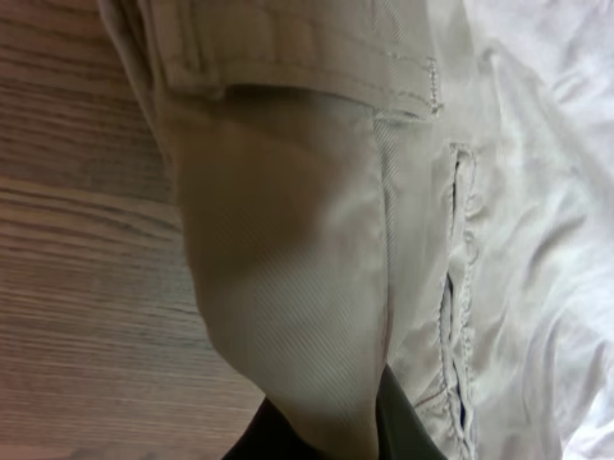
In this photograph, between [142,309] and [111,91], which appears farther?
[142,309]

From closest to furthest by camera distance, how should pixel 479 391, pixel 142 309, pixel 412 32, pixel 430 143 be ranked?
pixel 412 32 < pixel 430 143 < pixel 142 309 < pixel 479 391

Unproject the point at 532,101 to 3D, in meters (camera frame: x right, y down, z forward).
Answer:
(0.105, -0.060, 0.184)

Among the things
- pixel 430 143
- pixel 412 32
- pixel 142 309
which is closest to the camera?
pixel 412 32

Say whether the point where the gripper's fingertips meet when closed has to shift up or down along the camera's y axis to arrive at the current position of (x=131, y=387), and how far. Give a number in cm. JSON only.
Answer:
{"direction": "down", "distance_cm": 5.1}

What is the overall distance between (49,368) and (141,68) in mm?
161

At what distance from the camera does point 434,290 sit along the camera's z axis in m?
0.21

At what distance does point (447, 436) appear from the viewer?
255mm

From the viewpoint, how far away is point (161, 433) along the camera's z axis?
0.804 feet

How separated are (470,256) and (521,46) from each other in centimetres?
10.3

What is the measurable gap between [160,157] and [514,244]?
0.594 ft

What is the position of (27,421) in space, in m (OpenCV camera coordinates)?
(-0.151, 0.104, 0.235)

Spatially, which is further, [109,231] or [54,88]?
[109,231]

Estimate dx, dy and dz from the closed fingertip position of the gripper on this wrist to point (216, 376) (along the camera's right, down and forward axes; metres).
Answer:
(-0.055, 0.045, 0.134)

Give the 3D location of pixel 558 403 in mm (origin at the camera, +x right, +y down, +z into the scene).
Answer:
(164, 113, 257)

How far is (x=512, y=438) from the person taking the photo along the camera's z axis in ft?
0.88

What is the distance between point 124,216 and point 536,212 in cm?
20.1

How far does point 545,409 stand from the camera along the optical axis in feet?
0.85

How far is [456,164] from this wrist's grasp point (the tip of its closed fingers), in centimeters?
13.2

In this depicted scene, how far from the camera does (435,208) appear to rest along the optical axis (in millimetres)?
197

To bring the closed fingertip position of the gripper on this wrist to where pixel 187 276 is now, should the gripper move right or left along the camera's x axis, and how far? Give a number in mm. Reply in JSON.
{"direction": "left", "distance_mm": 62}

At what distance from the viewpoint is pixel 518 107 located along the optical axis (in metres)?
0.18

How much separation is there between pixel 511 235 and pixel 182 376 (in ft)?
0.63

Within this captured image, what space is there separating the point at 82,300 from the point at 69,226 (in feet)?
0.13

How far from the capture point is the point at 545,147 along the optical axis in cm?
19.5

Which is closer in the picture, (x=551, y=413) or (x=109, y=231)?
(x=109, y=231)

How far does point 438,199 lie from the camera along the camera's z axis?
19.5 cm
